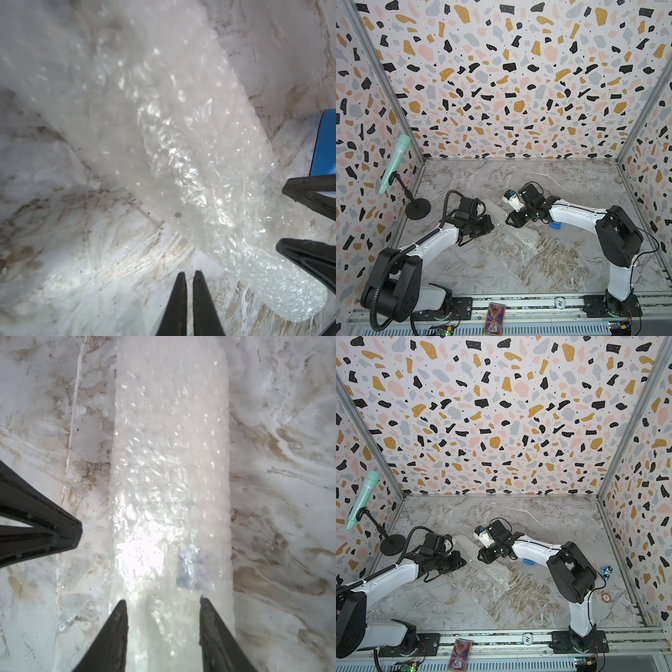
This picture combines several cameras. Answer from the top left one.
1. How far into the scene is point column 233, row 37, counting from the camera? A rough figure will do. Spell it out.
eighteen centimetres
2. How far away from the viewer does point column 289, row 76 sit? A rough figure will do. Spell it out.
twenty-two centimetres
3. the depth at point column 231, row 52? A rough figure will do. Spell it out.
eighteen centimetres
